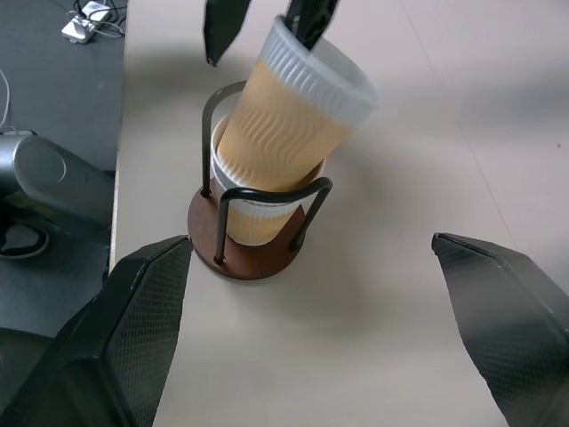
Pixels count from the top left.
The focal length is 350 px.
Query: Depth reading at the spot at pixel (137, 274)?
Result: Roughly 7.0 cm.
Query: Which is more close to camera, the spot at pixel (248, 269) or the spot at pixel (276, 57)?
Result: The spot at pixel (276, 57).
Query: What's the extra depth of the spot at pixel (33, 169) beyond the spot at pixel (262, 65)?
Result: Roughly 20.2 cm.
Query: Out of the spot at pixel (163, 357) and the spot at pixel (23, 150), which one is the farther away?
Result: The spot at pixel (23, 150).
Query: how far is it the spot at pixel (33, 169) to the spot at pixel (276, 57)
Result: Roughly 33.7 cm.
Query: For the log: distance between the spot at pixel (248, 269) and the spot at pixel (262, 65)?
Result: Roughly 16.9 cm.
